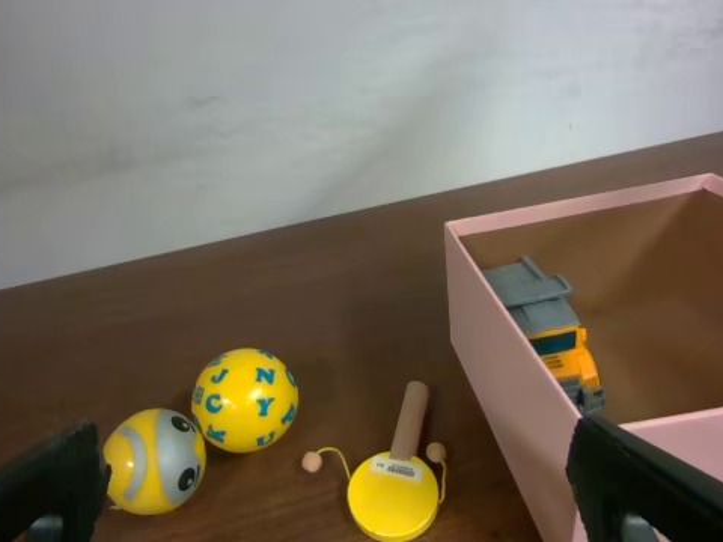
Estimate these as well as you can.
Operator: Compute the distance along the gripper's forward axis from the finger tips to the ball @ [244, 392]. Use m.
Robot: 0.151 m
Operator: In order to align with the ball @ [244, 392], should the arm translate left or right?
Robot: left
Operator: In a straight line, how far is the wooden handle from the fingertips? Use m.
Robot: 0.228 m
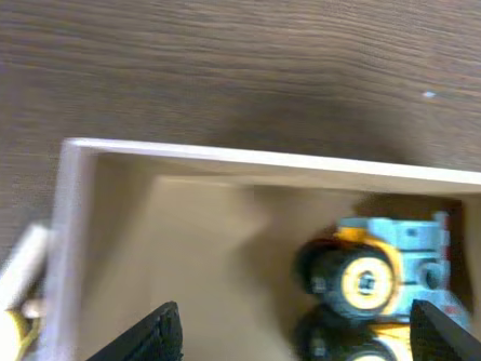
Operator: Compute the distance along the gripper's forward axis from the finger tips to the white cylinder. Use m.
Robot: 0.088 m
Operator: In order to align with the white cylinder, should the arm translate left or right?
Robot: left
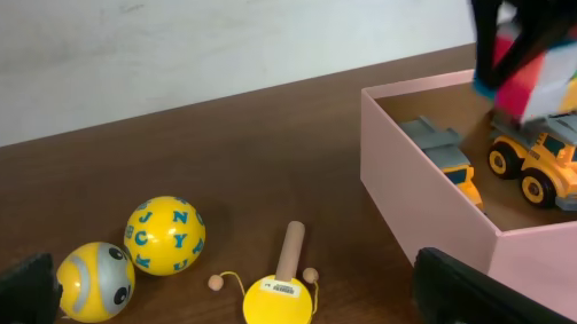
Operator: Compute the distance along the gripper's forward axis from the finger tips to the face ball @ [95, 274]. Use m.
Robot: 0.121 m
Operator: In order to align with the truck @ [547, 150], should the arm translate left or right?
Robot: right
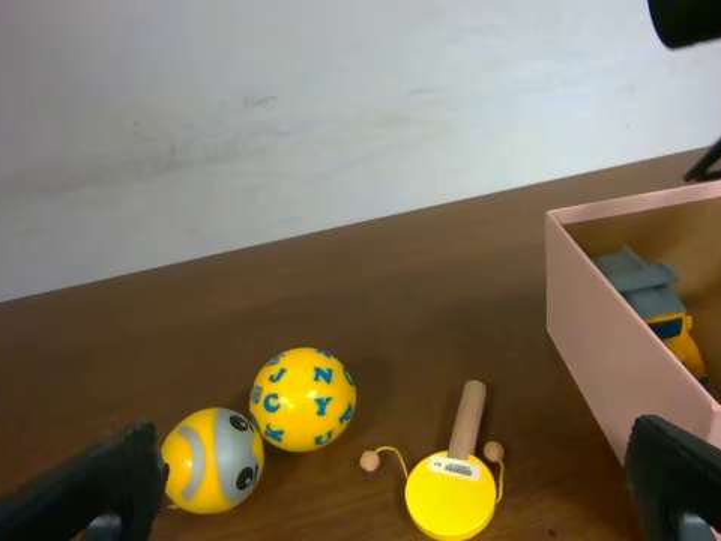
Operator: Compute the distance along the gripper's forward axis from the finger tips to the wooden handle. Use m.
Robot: 0.175 m
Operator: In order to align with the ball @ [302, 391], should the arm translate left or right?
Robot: left
